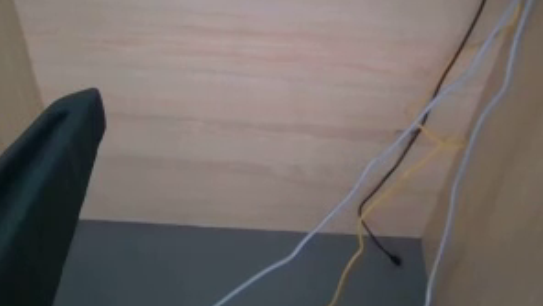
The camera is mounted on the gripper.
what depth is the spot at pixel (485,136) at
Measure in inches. 39
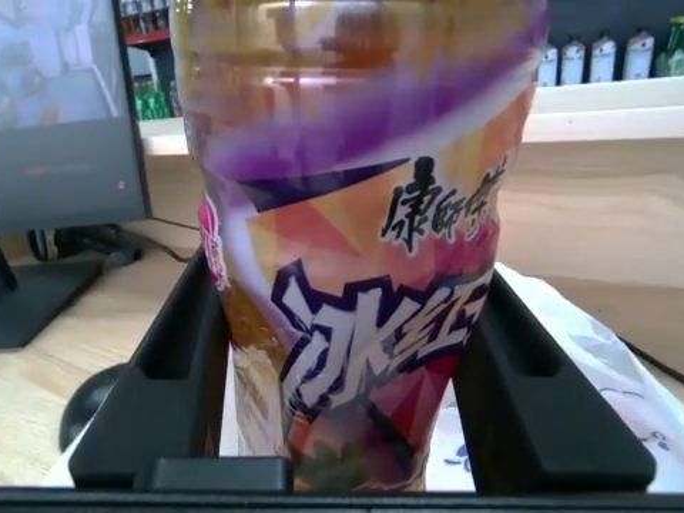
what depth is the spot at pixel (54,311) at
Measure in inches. 19
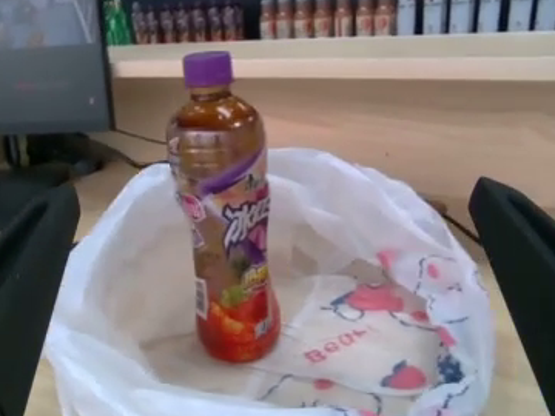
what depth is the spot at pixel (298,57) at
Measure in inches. 20
